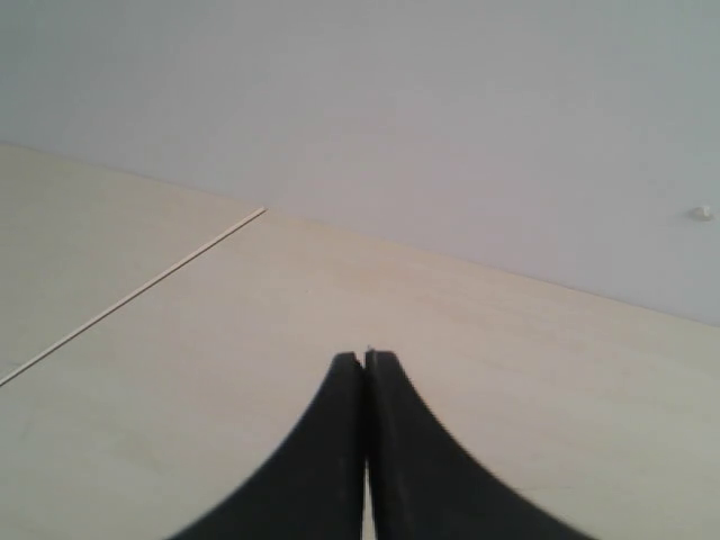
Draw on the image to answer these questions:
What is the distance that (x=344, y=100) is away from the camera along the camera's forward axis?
625mm

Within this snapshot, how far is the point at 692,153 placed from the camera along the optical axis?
54.3 centimetres

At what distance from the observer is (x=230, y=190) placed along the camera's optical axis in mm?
742

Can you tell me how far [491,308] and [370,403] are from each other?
0.518m

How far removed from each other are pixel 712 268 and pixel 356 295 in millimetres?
377

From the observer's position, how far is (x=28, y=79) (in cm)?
74.8

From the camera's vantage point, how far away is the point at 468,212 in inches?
25.53

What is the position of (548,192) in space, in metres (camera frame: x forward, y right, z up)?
(0.607, 0.208, 0.057)

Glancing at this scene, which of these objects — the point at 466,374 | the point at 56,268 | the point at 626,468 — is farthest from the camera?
the point at 56,268

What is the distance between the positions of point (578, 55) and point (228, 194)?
0.452m

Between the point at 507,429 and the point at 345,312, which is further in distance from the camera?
the point at 345,312

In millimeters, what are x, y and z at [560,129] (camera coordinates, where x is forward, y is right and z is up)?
(570, 207, 118)

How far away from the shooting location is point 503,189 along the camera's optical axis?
621 millimetres

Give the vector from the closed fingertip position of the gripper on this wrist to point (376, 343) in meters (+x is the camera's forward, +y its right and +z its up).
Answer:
(0.383, 0.015, -0.058)

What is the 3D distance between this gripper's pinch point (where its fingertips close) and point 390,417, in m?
0.033

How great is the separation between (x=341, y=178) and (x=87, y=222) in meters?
0.298

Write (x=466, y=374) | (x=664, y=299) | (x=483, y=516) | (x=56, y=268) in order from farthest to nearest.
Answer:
(x=664, y=299) → (x=56, y=268) → (x=466, y=374) → (x=483, y=516)

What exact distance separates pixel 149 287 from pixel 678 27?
21.28 inches

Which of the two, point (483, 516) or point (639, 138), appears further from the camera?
point (639, 138)

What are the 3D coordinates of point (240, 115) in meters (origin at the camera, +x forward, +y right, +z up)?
(0.676, -0.143, 0.158)

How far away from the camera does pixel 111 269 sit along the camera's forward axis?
0.552 meters

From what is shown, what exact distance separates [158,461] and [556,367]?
1.132 feet

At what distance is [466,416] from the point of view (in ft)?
1.413

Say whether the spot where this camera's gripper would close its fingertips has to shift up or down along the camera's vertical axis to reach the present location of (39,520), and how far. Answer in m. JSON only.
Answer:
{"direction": "down", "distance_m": 0.119}

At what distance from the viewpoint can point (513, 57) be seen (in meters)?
0.550

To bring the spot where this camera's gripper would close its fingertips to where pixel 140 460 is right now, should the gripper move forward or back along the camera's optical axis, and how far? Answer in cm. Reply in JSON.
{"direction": "forward", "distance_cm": 23.1}

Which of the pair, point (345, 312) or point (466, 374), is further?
point (345, 312)
